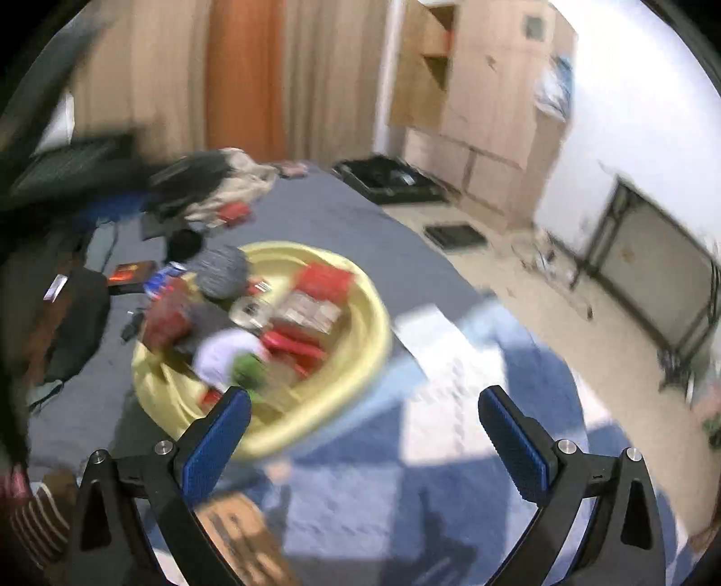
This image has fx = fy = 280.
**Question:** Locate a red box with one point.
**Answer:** column 235, row 211

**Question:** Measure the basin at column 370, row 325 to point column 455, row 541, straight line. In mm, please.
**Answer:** 190 mm

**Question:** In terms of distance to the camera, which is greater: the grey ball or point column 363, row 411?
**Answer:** the grey ball

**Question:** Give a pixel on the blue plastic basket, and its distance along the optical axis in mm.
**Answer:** not in this picture

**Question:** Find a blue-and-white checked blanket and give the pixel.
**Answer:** column 450, row 405

